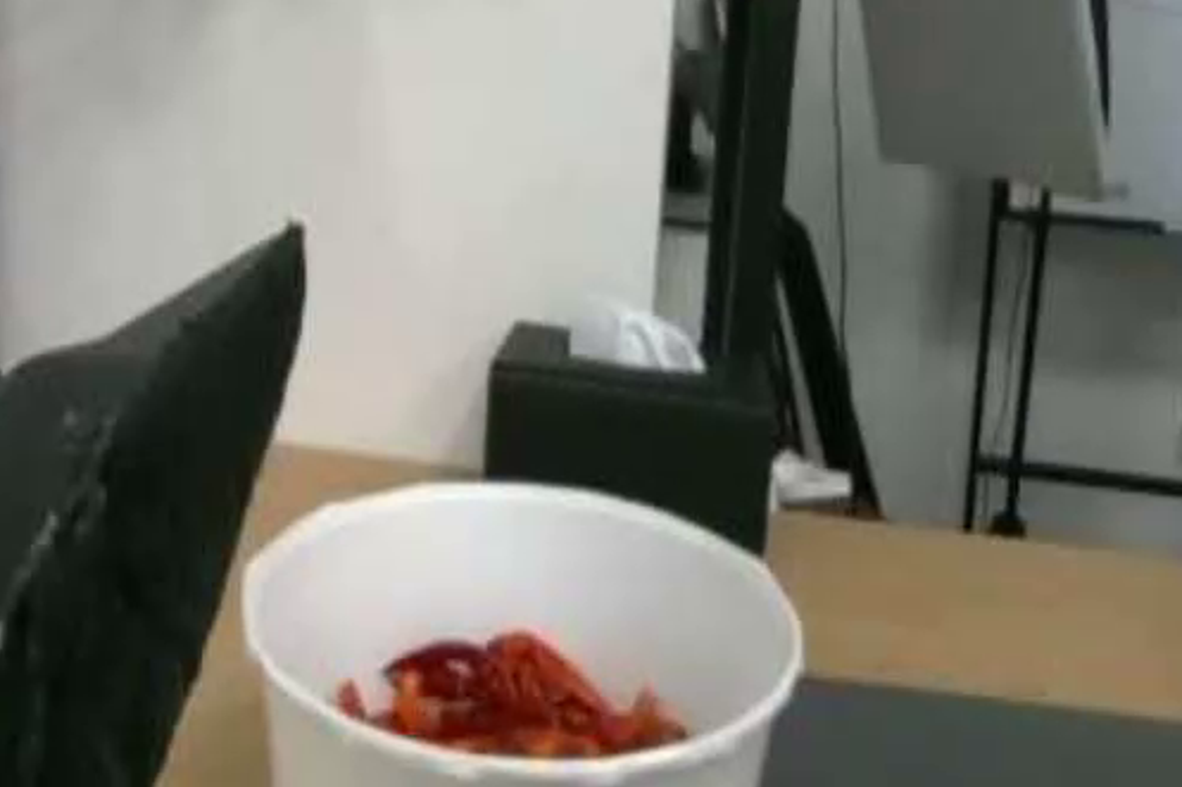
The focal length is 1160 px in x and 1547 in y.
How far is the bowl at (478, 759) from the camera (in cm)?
42.4
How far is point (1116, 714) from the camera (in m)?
0.658
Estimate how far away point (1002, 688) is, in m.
0.680
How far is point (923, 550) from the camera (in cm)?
86.2
